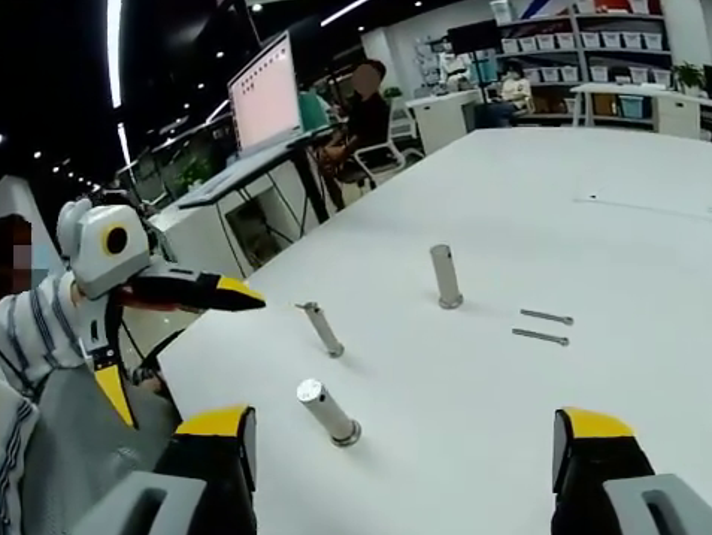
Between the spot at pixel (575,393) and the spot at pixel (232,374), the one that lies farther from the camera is the spot at pixel (232,374).
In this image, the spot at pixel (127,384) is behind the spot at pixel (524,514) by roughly 6.8in.
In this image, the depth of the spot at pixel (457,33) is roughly 112.4in.
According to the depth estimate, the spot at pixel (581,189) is 16.7in from the camera.
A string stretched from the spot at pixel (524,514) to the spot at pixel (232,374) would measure 12.8in.
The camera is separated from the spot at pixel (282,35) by 20.7in.
